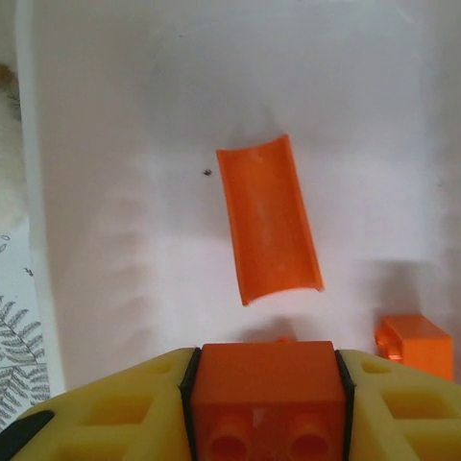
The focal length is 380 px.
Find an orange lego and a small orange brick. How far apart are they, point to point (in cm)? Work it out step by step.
Orange lego: at (262, 384), depth ≈ 7.6 cm
Small orange brick: at (415, 344), depth ≈ 14.5 cm
Difference across the image ≈ 6.1 cm
Depth difference = 14.5 - 7.6 = 6.9 cm
Total distance = √(difference across the image² + depth difference²) = √(6.1² + 6.9²) = 9.2 cm
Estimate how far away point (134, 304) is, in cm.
17.4
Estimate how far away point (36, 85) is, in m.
0.118
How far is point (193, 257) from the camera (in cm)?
17.9
